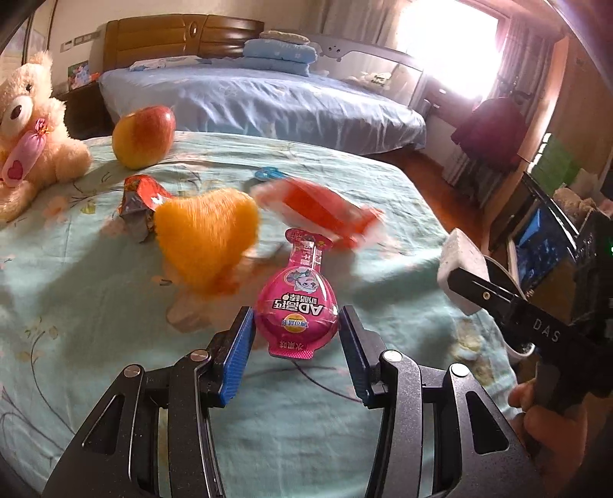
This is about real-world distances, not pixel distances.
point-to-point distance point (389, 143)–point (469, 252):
109 centimetres
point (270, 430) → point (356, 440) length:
6 centimetres
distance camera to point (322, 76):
167 centimetres
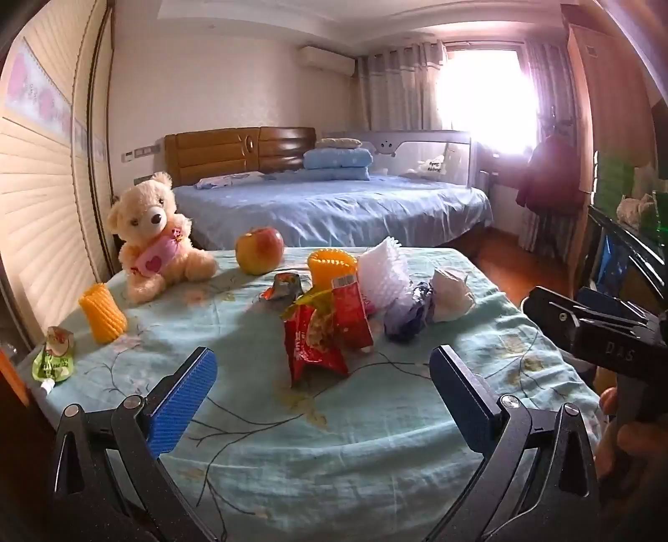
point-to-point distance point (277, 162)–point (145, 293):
261 centimetres
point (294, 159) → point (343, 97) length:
129 centimetres
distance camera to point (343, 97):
296 centimetres
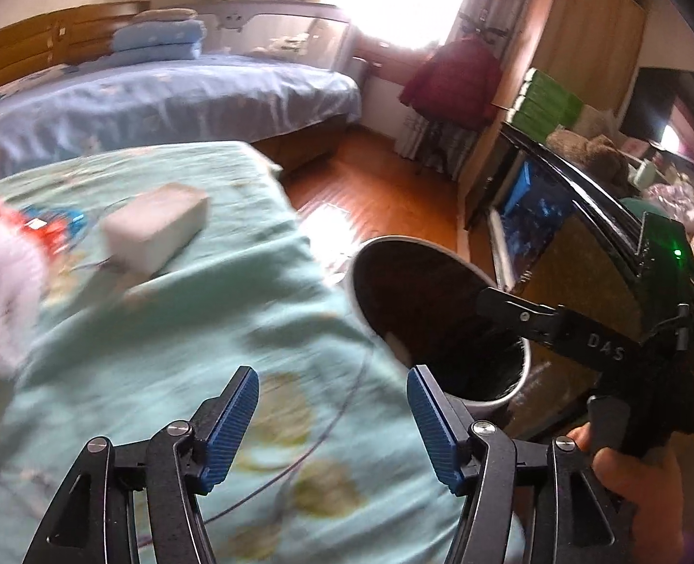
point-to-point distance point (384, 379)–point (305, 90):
115 centimetres
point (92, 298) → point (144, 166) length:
19 centimetres
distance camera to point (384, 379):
16 centimetres
